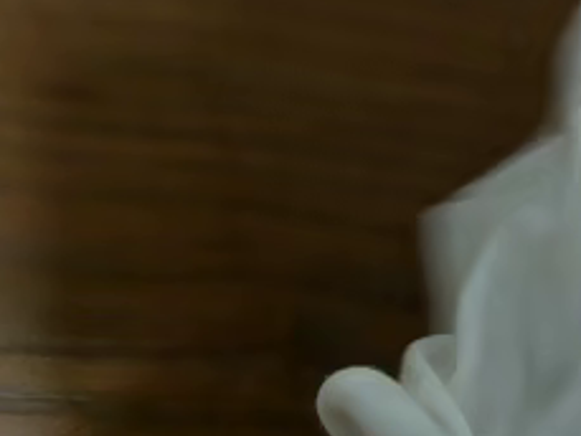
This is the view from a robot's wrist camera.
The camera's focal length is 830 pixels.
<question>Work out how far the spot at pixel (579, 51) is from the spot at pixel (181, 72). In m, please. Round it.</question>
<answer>0.06 m</answer>
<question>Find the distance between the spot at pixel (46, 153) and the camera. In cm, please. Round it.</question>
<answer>13 cm</answer>
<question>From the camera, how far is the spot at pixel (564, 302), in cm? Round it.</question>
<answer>13 cm</answer>
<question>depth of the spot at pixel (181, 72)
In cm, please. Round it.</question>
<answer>13 cm</answer>
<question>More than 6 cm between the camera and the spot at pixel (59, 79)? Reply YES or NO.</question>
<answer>YES</answer>
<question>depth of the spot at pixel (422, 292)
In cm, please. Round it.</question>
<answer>13 cm</answer>
